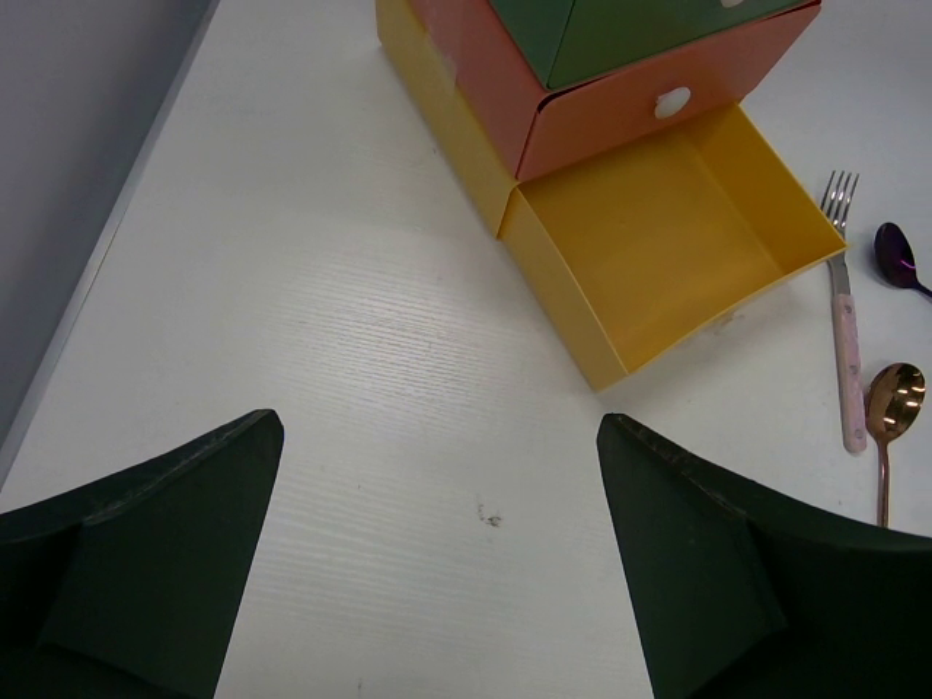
To spot the slim copper utensil at x=897, y=389 near the end of an edge-to-edge sweep of the photo, should the sweep begin at the right or left edge?
A. left
B. right

A

If the purple spoon at x=891, y=246 were removed, would the number of items to the right of the gripper, from the camera's view, go down?
A. yes
B. no

A

From the camera's view, which side of the gripper is the slim copper utensil at x=897, y=389 on, right or left?
A. left
B. right

B

